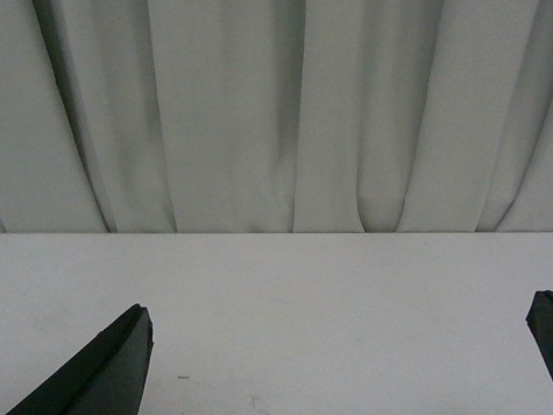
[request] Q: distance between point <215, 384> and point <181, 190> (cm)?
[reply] My estimate is 22.3 centimetres.
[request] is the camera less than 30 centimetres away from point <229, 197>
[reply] No
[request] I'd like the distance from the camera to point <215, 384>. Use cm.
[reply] Maybe 39.3 centimetres.
